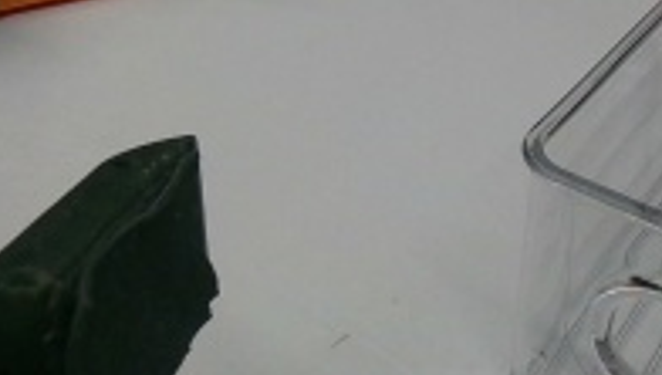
How far from the camera would you say the point at (x=606, y=271) is, in cm? Tell me briefly.
Maybe 13 centimetres.
How much more remote from the camera is the point at (x=403, y=96) than the point at (x=157, y=173), in cm? Tell me briefly.
It's 19 centimetres farther away.
In three-dimensional space, how far apart are the point at (x=660, y=72) and the point at (x=86, y=332), in cm? Tell me briefly.
About 16 centimetres.
